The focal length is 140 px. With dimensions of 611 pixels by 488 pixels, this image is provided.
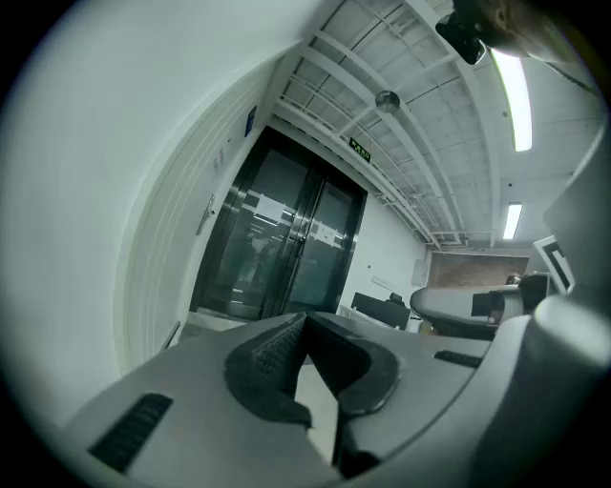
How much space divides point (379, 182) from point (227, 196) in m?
2.127

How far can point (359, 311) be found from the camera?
1.759 m

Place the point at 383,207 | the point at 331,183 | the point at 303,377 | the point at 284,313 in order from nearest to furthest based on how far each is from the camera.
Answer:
the point at 303,377, the point at 284,313, the point at 331,183, the point at 383,207

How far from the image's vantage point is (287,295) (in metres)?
1.780

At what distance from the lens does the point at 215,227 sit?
1.330 metres

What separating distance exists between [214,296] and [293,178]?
5.773ft

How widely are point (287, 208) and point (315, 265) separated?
0.859 m

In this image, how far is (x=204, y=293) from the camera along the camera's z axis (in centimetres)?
136.1

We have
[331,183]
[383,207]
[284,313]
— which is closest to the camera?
[284,313]

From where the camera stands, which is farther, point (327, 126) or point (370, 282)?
point (370, 282)

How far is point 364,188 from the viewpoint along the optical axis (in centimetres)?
225.9

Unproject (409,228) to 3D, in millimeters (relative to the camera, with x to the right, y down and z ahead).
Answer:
(2408, -363, 2899)

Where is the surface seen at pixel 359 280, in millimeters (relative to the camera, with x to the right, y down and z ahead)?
(881, 596, 2204)

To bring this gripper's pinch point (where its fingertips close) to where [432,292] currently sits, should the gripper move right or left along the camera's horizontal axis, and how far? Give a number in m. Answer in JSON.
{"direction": "right", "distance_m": 0.118}

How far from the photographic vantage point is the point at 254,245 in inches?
63.76

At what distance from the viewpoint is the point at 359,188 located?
2220 mm

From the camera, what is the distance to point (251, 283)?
1608mm

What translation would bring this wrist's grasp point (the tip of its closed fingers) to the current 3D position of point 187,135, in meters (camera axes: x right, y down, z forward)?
(-0.399, -0.416, 0.222)

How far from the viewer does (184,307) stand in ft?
3.419

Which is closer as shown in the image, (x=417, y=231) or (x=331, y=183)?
(x=331, y=183)

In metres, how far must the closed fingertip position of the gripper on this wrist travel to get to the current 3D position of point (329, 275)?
2.057

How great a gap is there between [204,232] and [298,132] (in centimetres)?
177.5

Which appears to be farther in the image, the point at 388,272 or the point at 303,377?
the point at 388,272

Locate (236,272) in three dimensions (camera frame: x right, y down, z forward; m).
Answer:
(-0.777, 0.321, 1.528)

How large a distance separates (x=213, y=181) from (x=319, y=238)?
1.462 meters

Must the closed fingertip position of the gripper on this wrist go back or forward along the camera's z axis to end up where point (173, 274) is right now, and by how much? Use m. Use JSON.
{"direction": "forward", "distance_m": 0.577}

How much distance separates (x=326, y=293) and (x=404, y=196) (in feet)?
6.673
